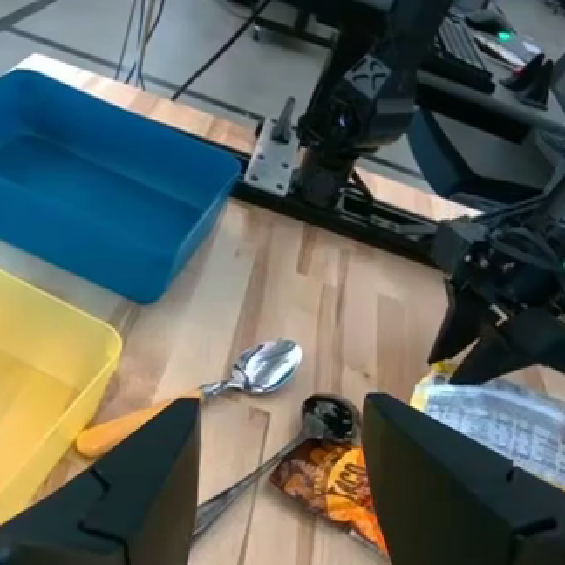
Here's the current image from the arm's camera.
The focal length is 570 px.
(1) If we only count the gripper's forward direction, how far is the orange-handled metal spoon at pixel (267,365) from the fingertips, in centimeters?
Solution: Close to 31.3 centimeters.
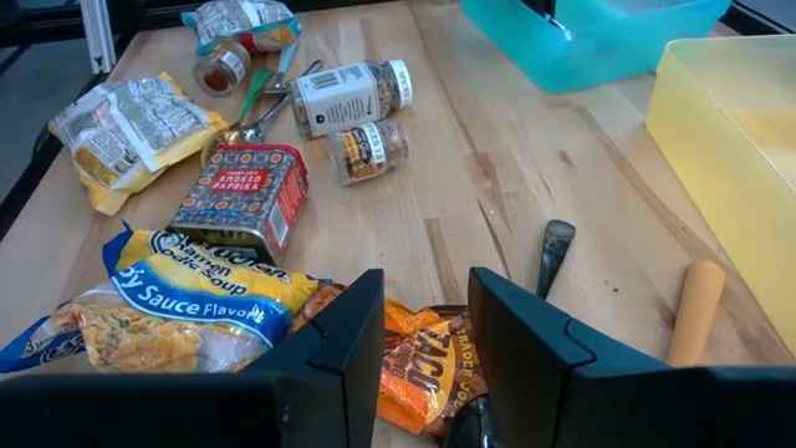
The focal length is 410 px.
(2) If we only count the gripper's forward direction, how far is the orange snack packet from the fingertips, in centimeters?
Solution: Close to 7.3 centimeters.
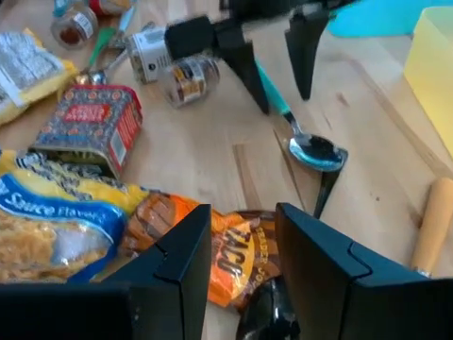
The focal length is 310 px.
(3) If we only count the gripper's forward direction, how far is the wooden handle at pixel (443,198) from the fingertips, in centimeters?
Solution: Close to 11.9 centimeters.
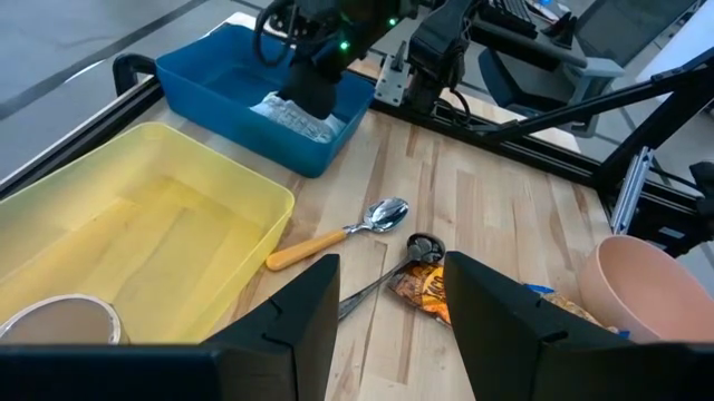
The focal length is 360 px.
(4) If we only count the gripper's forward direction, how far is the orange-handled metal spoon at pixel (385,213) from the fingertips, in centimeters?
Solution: Close to 32.8 centimeters.
